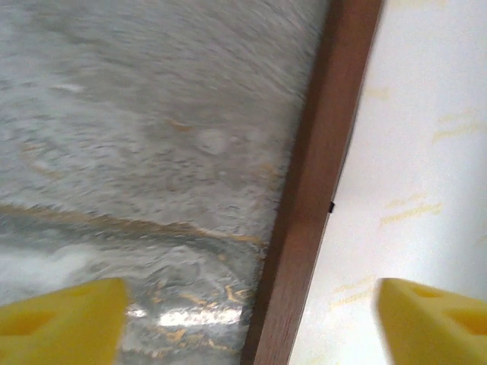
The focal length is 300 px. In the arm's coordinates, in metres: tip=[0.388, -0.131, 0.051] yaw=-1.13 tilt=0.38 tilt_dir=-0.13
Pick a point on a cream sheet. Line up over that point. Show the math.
Cream sheet: at (426, 152)
Where the gripper would land: (233, 255)
Offset right in the image ≈ 0.090 m
Offset up in the image ≈ 0.044 m
Image right, in the arm's axes = (cos(yaw), sin(yaw)) = (cos(-1.13), sin(-1.13)) = (0.427, -0.904)
Image up, in the arm's axes = (-sin(yaw), cos(yaw)) = (0.904, 0.427)
Move = offset right × image right + offset up × image up = 0.090 × (0.427, -0.904) + 0.044 × (0.904, 0.427) = (0.078, -0.063) m
Target = tip + move = (0.388, -0.131) + (0.078, -0.063) = (0.466, -0.194) m
Distance to move = √(0.078² + (-0.063)²) = 0.100 m
Already lined up (within 0.02 m)? 0.100 ≥ 0.02, so no
